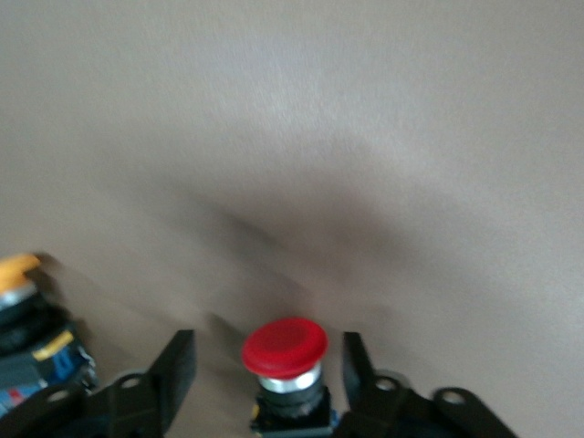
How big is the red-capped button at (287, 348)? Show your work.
True size ~ 3.7 cm
Edges: (243, 348), (326, 348)
Apparent size = 326 - 243 = 83 px
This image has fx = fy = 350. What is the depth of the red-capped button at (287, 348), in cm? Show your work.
Distance from the camera = focal length * true size / apparent size = 350 * 3.7 / 83 = 15.6 cm
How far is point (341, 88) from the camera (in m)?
0.155
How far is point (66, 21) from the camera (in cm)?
15.6
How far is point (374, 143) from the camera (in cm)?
15.8
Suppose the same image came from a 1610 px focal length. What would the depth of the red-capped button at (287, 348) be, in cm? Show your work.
Distance from the camera = focal length * true size / apparent size = 1610 * 3.7 / 83 = 71.8 cm
